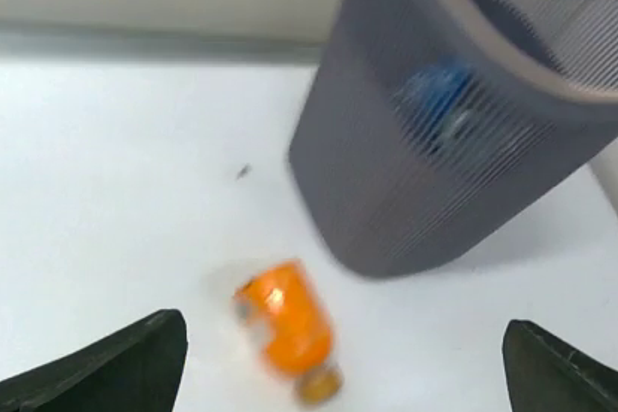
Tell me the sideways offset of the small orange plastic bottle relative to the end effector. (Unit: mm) left 66 mm
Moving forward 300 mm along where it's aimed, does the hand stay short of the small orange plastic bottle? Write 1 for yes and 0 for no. 0
